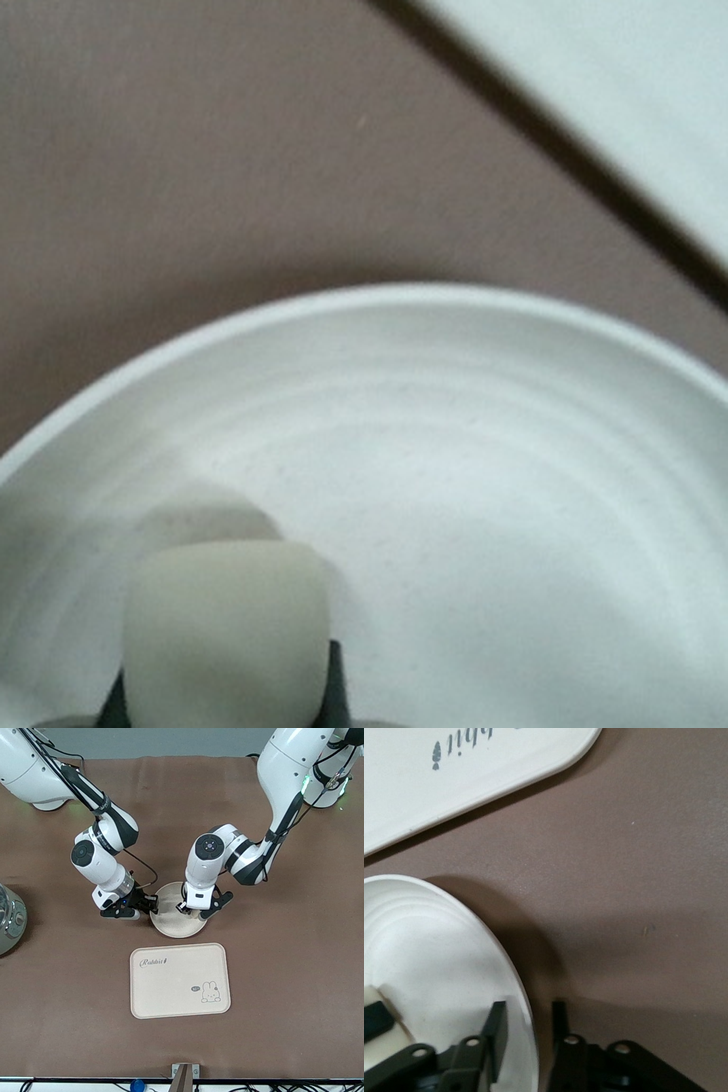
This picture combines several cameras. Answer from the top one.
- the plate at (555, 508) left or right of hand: right
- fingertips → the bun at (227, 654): 4.4cm
